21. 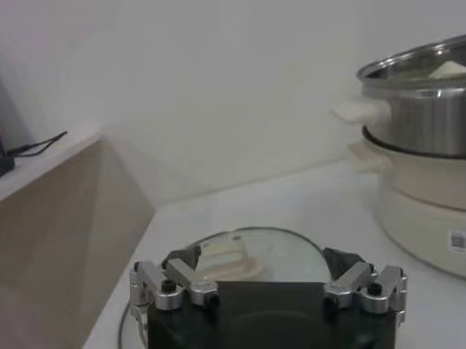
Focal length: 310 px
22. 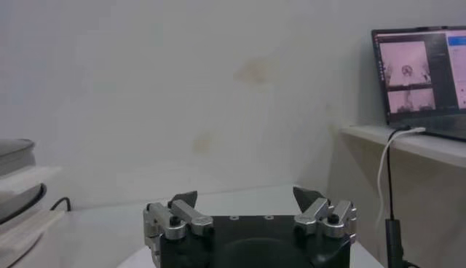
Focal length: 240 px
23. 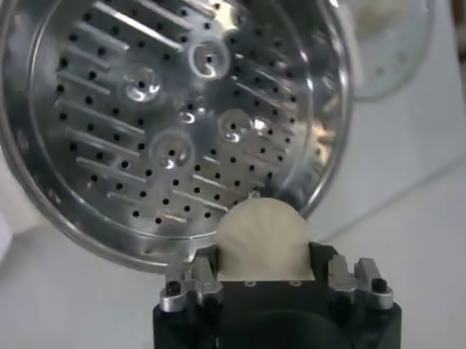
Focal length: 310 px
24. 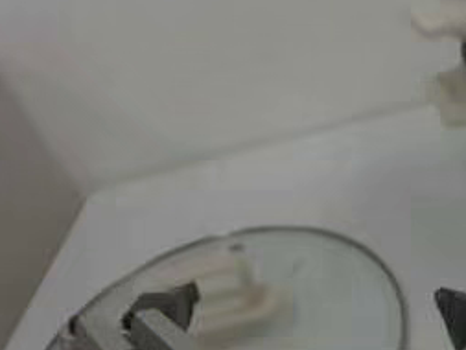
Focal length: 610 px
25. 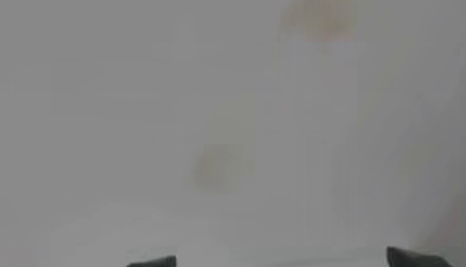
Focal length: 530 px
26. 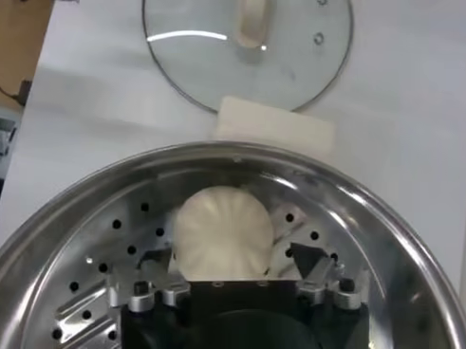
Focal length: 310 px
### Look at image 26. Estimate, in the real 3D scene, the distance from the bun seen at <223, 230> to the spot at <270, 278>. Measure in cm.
7.8cm

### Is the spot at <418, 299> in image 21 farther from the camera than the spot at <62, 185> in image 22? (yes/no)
no

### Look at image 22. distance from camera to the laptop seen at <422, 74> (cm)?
69.0cm

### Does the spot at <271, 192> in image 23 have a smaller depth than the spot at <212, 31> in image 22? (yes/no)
yes

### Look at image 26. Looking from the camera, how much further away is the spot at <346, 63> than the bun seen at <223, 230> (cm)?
22.7cm

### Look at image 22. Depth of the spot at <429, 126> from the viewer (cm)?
58.4cm

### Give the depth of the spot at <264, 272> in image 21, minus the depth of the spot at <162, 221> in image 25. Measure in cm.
-23.2cm

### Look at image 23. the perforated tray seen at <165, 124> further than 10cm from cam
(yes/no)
yes

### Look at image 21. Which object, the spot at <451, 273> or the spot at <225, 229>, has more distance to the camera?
the spot at <225, 229>

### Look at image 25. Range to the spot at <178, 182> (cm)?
65.3cm

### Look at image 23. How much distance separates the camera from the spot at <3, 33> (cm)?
21.6cm

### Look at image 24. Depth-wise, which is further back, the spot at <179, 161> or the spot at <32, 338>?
the spot at <179, 161>

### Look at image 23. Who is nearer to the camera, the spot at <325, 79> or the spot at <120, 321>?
the spot at <325, 79>

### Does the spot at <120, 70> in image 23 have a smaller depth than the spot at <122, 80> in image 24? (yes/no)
yes

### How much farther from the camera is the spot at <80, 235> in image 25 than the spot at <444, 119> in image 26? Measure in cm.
21.0cm

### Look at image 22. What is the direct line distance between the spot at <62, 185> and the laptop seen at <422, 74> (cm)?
102.6cm

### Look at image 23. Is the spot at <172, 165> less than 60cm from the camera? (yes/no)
yes

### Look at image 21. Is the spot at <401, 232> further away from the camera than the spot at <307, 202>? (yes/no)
no

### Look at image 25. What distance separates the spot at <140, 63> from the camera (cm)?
63.1cm

